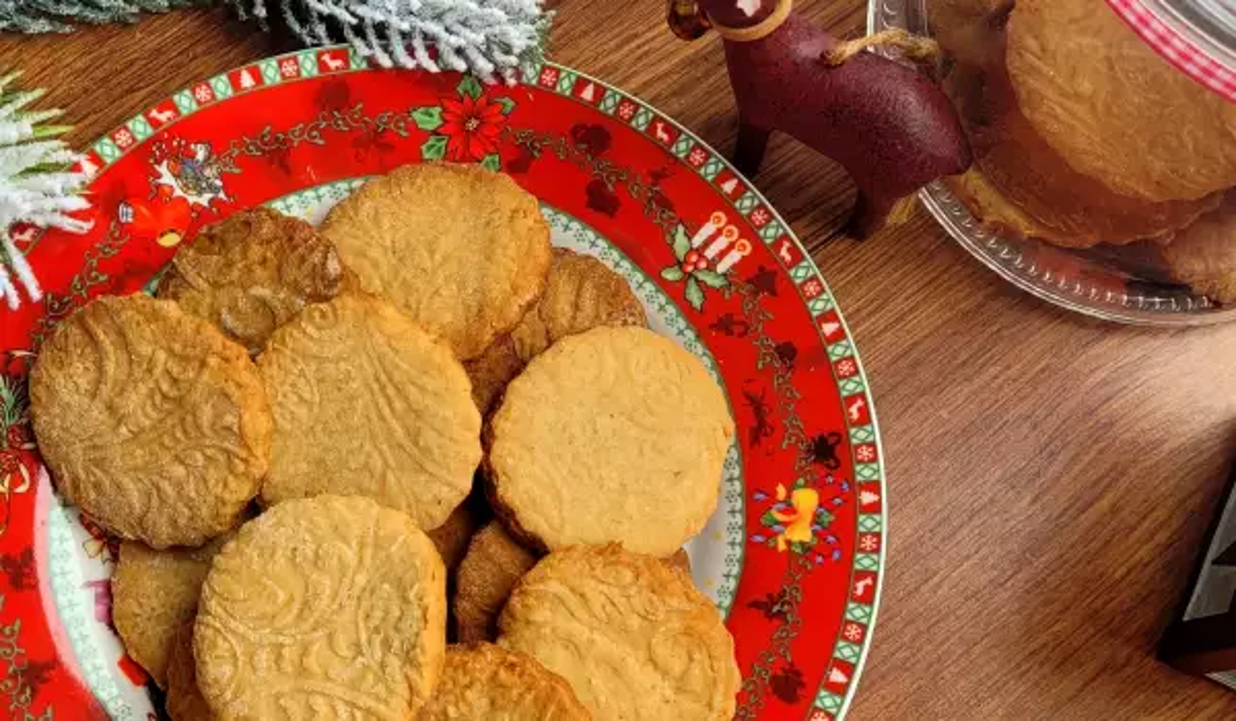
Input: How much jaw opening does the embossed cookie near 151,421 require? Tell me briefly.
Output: About 69 mm across.
